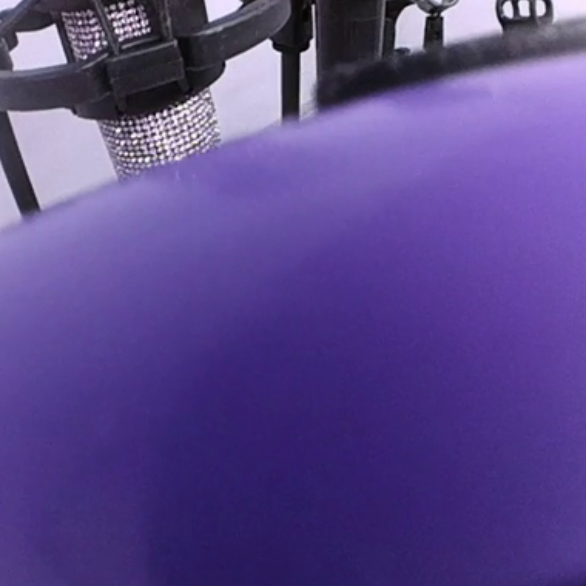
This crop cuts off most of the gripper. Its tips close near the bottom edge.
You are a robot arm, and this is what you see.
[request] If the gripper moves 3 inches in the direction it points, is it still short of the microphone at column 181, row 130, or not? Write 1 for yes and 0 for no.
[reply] 1
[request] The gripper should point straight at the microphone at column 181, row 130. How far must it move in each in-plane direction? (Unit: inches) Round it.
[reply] Left by 2 inches, then up by 3 inches
